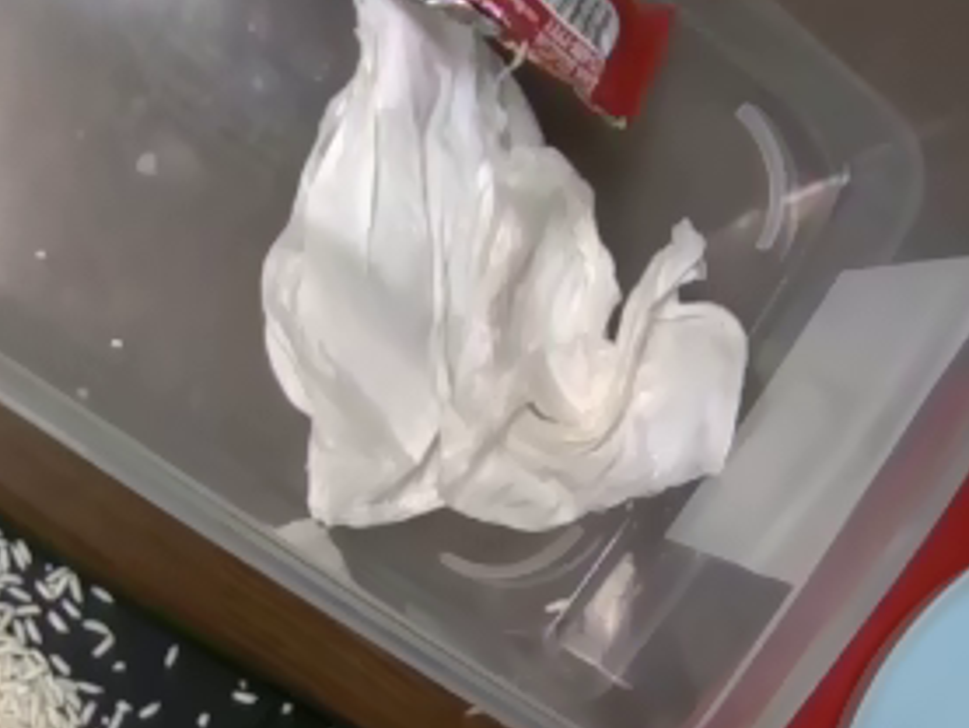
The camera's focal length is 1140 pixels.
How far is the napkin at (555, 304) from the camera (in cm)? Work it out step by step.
Real size ≈ 11.8 cm
Edges: (285, 226), (745, 359)
Apparent size = √((745 - 285)² + (359 - 226)²) = 479 px
Distance from the camera = focal length · real size / apparent size = 1140 · 11.8 / 479 = 28.1 cm
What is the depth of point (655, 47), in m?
0.277
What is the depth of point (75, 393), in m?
0.274
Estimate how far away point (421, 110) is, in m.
0.269
